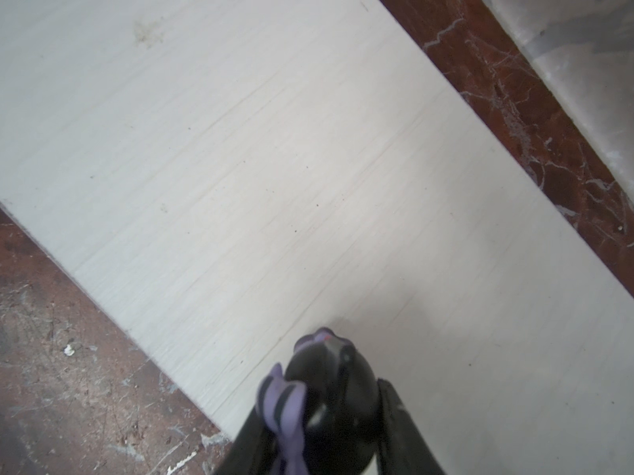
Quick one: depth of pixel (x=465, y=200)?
145 mm

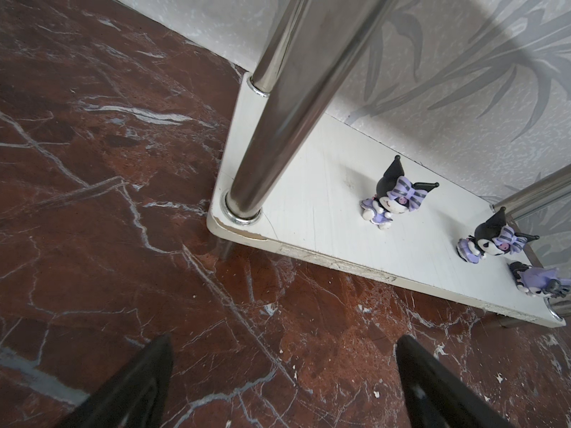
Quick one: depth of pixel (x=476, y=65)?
432 mm

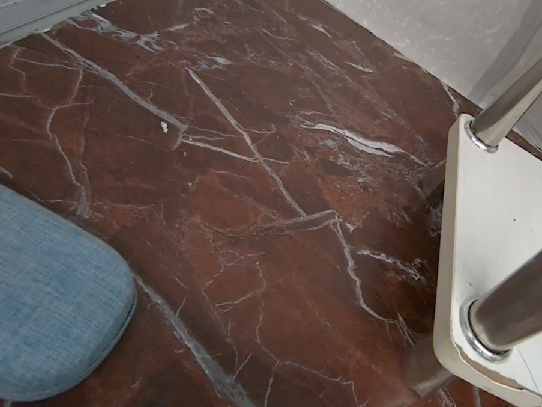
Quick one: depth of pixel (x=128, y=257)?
230 mm

